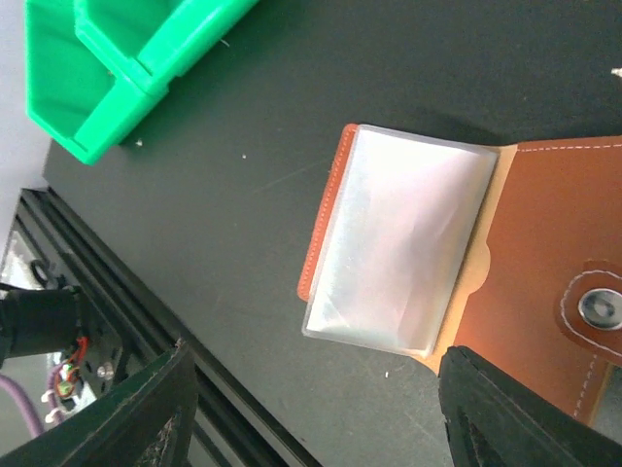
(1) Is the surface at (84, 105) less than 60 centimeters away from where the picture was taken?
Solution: Yes.
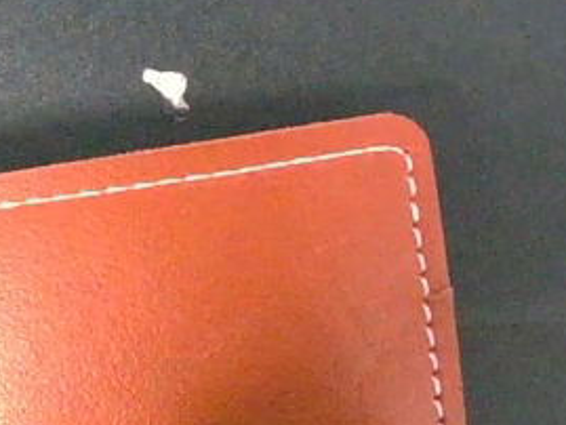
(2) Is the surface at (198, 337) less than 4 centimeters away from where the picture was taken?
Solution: No.
